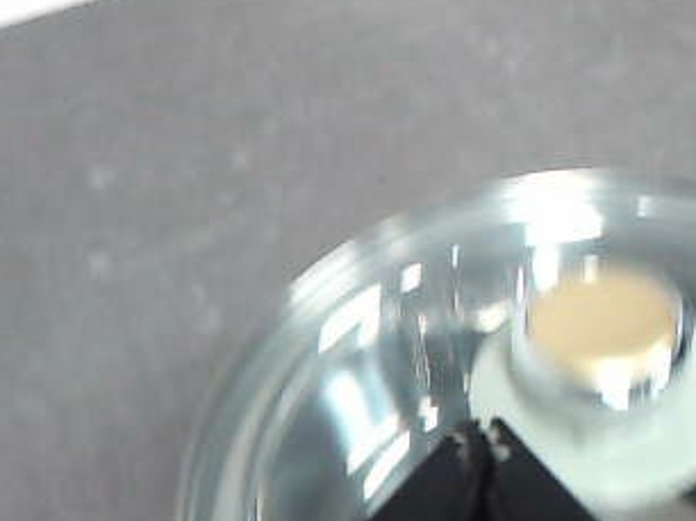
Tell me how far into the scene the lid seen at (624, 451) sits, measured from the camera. About 9.9 in.
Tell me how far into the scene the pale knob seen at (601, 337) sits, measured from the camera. About 9.9 in.
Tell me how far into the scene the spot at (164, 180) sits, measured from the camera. About 24.7 in.
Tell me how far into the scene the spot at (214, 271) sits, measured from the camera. About 22.3 in.
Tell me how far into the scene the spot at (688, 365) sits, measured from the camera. About 9.9 in.
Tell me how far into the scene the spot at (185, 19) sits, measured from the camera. About 29.3 in.
